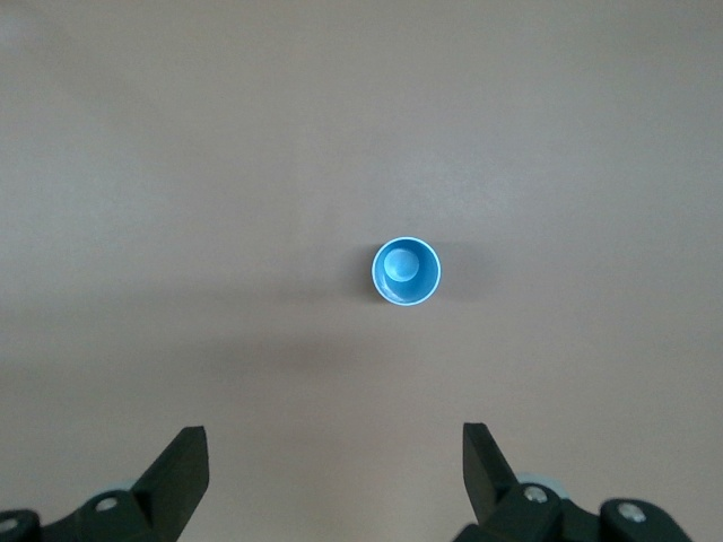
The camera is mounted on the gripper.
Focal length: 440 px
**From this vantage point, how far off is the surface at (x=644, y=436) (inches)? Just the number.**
24.3

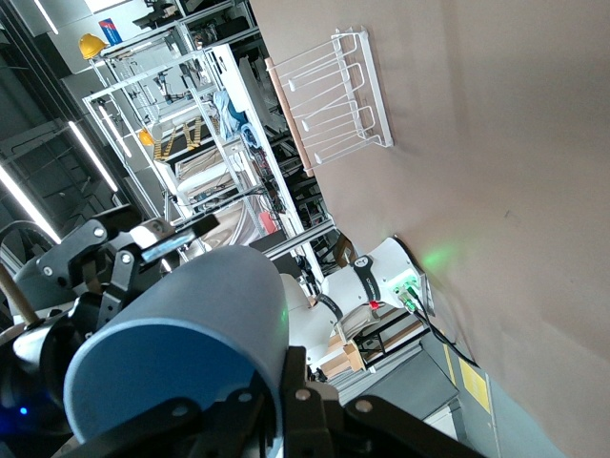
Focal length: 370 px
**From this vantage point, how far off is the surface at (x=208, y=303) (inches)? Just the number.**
5.1

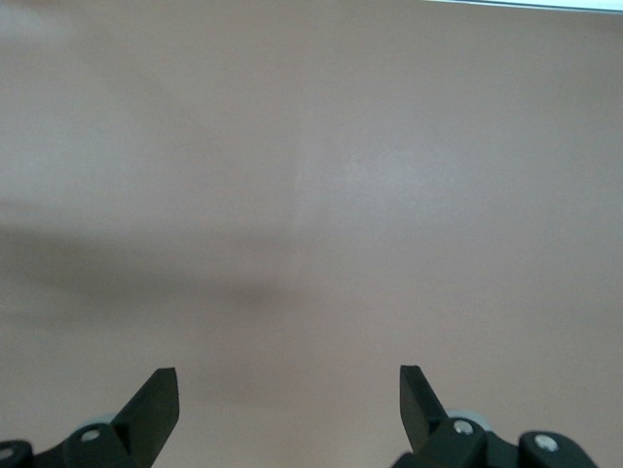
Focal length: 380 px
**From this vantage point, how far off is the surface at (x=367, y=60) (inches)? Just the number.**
23.1

